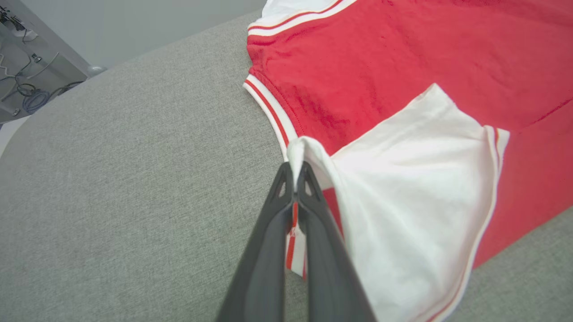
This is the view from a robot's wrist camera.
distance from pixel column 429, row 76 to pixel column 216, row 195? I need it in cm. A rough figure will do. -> 20 centimeters
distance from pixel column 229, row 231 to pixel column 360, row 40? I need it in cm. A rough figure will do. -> 21 centimeters
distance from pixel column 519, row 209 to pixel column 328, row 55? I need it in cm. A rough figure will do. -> 18 centimeters
